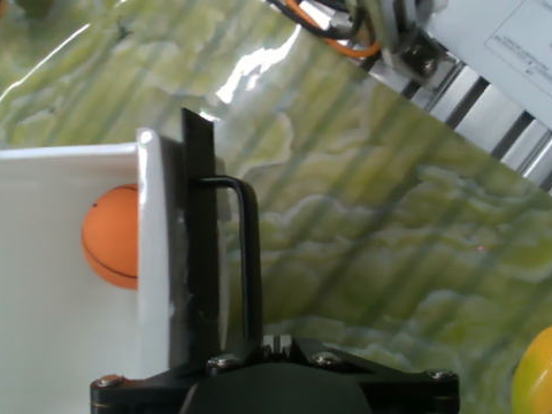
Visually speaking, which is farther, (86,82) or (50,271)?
(86,82)

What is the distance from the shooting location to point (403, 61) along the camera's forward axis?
0.370m

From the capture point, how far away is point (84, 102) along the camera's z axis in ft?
1.546

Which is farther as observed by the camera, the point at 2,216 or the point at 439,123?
the point at 439,123

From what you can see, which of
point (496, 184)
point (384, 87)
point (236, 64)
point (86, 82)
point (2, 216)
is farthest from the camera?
point (86, 82)

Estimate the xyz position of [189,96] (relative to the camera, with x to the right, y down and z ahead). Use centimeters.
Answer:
(-7.4, -9.5, 44.4)

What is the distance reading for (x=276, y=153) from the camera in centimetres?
42.0

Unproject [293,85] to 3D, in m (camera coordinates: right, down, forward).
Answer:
(0.014, -0.098, 0.419)

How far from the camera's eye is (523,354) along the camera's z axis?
362 millimetres

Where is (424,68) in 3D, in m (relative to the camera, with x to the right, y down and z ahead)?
(0.109, -0.101, 0.378)

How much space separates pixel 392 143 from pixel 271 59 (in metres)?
0.121

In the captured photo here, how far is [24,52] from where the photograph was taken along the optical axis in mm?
485

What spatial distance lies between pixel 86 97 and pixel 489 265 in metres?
0.366

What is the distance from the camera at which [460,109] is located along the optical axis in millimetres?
383

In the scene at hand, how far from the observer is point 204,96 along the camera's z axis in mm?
440

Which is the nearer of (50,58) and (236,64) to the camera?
(236,64)

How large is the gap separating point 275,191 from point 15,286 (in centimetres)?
20.4

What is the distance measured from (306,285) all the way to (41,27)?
13.06 inches

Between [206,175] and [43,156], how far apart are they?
0.088m

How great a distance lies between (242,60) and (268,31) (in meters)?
0.032

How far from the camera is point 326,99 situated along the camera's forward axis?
41.1 cm

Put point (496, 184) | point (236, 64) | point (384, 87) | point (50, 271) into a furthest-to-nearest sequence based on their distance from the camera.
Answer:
1. point (236, 64)
2. point (384, 87)
3. point (496, 184)
4. point (50, 271)

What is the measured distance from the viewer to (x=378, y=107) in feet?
1.310
